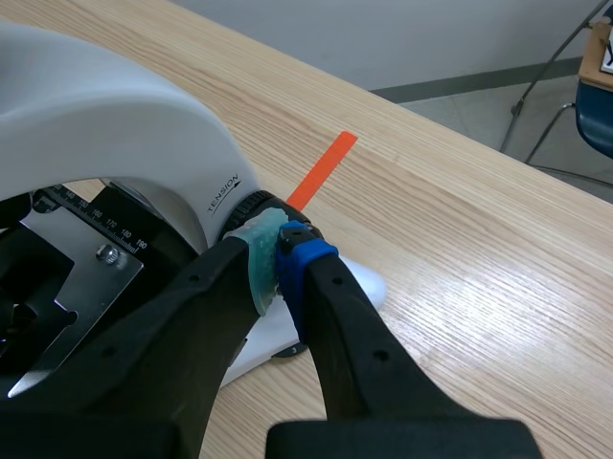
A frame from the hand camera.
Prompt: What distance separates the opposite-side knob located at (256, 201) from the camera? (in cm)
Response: 22.2 centimeters

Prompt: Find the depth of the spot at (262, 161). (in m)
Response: 0.413 meters

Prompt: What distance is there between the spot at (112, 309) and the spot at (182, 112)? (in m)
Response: 0.089 meters

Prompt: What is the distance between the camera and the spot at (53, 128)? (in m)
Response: 0.110 meters

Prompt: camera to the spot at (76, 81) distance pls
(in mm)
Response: 117 millimeters

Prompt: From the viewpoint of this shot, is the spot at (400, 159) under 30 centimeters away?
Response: no

